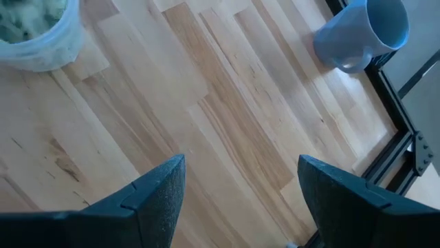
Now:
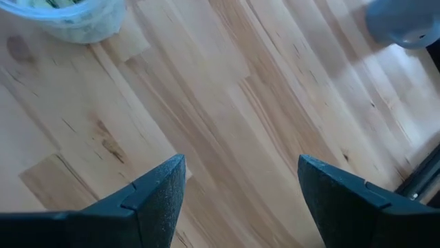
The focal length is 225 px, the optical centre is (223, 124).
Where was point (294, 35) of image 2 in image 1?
[250, 57]
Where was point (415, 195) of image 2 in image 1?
hidden
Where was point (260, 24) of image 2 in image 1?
[218, 46]
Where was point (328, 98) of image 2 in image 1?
[281, 115]
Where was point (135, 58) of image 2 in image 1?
[94, 77]
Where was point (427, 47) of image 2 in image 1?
[364, 70]
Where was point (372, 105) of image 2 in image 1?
[322, 120]
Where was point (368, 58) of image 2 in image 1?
[317, 78]
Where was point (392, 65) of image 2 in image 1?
[338, 85]
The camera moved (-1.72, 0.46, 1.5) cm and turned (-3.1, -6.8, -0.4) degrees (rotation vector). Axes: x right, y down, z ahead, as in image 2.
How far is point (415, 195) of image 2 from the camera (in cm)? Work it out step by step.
Same point in image 1: hidden, so can't triangulate
Depth by eye ≈ 31.9 cm
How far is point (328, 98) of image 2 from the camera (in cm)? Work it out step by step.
Same point in image 1: (281, 115)
Lens distortion: small
Without the rotation = (281, 115) rotated by (3.1, 6.8, 0.4) degrees = (311, 103)
Disparity in x = 311 - 328 = -17 px
Pixels from centre = 311 - 223 = 88 px
Depth = (focal length × move right - pixels from centre × move ahead) / disparity = (225 × (-1.72) - 88 × 1.5) / (-17) = (-387 - 132) / (-17) = -519 / (-17) = 30.5 cm
